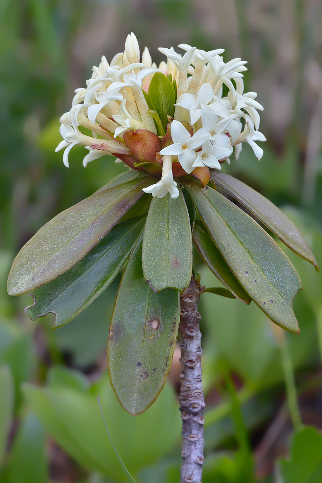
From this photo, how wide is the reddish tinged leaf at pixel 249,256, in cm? 1.9 cm
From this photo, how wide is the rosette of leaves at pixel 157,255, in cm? 9.9 cm
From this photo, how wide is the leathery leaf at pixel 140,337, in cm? 2.4 cm
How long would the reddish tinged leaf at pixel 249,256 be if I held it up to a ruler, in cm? 6.6 cm
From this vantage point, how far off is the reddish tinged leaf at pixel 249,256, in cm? 24.6 cm
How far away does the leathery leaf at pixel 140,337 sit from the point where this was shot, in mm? 240 mm
